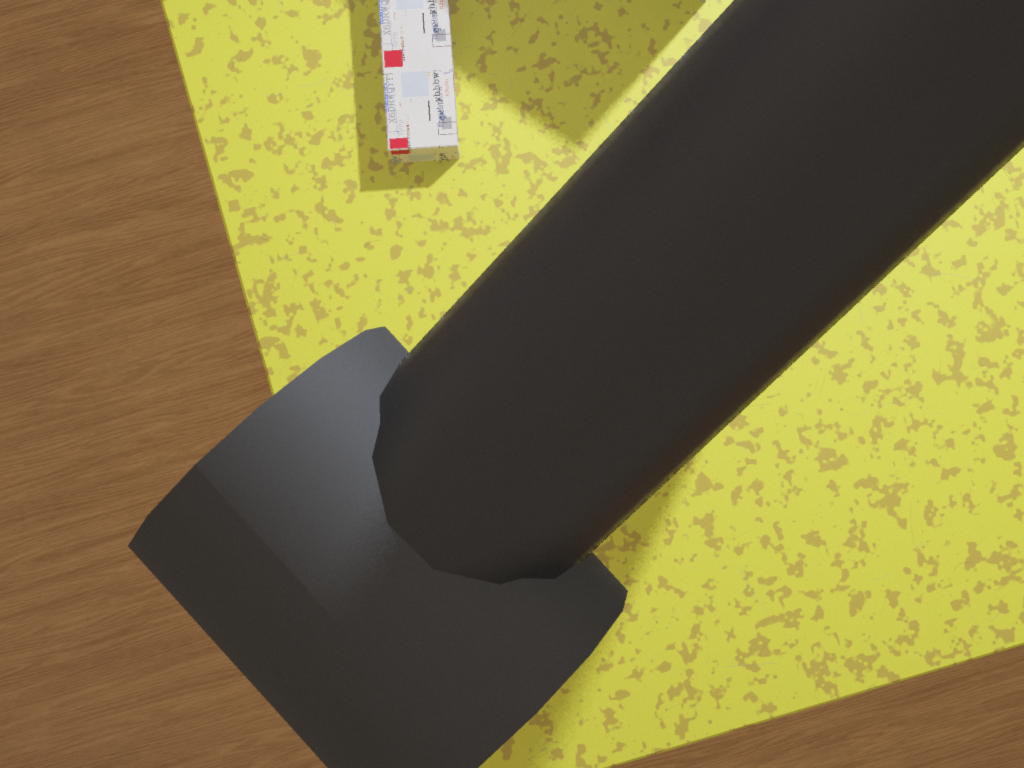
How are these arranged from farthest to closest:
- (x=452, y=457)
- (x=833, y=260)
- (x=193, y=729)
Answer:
(x=193, y=729) > (x=452, y=457) > (x=833, y=260)

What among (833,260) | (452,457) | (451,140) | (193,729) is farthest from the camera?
(193,729)

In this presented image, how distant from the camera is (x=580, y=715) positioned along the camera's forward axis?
89.3 cm

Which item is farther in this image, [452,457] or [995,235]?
[995,235]

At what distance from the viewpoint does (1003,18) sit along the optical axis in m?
0.23

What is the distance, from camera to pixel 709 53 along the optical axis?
0.26 metres

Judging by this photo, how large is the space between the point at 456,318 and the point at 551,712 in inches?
25.86

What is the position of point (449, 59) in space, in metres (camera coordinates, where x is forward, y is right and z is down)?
(0.876, -0.043, -0.222)

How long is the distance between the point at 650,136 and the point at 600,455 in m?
0.07

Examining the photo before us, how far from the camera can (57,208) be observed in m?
1.82

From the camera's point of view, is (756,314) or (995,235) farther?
(995,235)

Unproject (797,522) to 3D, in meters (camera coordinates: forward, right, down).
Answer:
(0.901, 0.201, 0.098)

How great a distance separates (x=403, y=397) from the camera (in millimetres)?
287

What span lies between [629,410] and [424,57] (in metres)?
0.66

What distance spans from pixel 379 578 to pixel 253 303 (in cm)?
65.4

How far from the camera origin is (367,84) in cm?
91.6

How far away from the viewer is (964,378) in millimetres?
906

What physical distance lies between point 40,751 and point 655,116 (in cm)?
176.1

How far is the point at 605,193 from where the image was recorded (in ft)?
0.87

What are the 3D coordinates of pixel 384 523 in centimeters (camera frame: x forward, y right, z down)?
(28.2, -2.8, 3.1)

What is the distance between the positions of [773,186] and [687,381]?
44 millimetres

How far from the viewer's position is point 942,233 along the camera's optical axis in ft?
2.99

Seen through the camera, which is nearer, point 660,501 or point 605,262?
point 605,262
